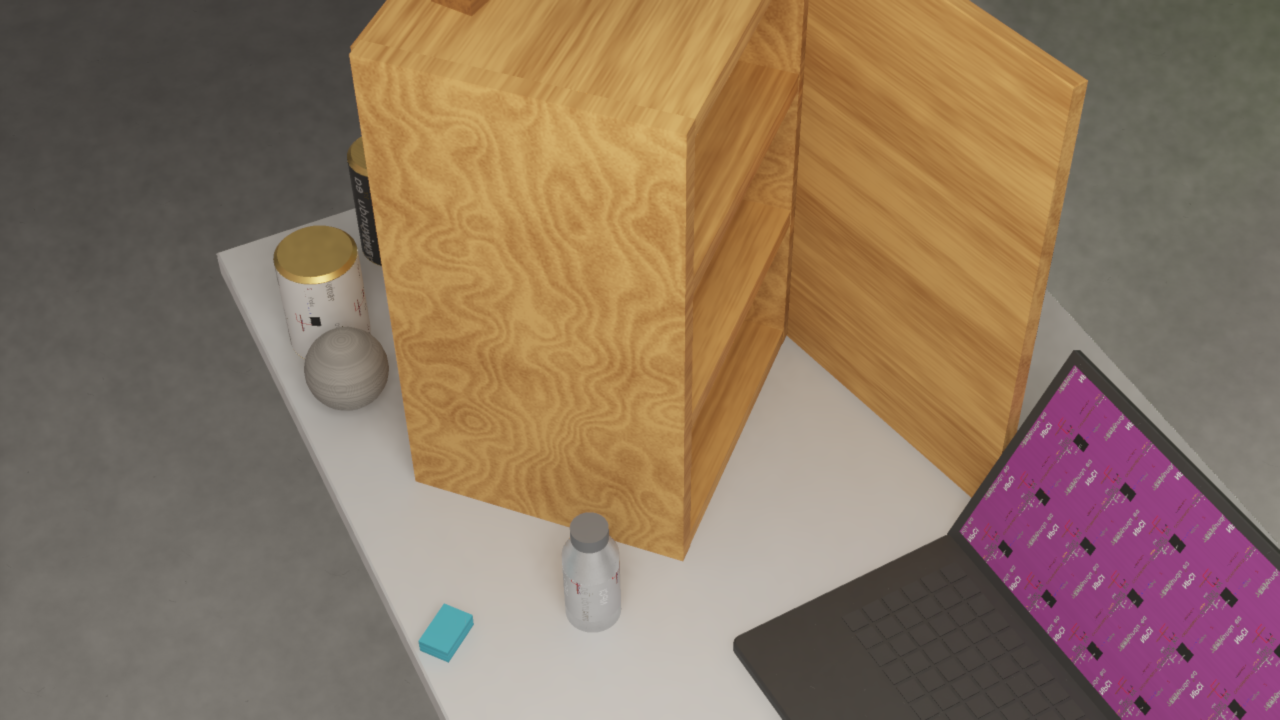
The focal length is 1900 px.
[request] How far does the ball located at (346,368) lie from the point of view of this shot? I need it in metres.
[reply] 1.64
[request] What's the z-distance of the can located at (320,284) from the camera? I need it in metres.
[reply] 1.65
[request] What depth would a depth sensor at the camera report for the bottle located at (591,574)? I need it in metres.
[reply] 1.47
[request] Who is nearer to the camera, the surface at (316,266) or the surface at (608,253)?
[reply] surface at (608,253)
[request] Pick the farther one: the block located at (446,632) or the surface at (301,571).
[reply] surface at (301,571)
